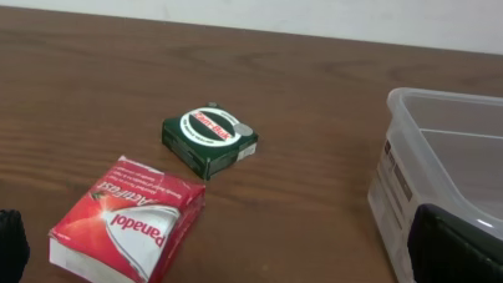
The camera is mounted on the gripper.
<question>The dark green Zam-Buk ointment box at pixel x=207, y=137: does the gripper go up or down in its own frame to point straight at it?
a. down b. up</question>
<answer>a</answer>
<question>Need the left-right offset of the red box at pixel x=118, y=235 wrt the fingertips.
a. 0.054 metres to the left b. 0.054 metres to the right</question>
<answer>a</answer>
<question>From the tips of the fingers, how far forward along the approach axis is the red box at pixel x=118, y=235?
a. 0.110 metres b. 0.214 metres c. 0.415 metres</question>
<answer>a</answer>
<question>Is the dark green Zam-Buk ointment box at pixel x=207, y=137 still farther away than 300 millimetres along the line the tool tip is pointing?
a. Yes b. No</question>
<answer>b</answer>
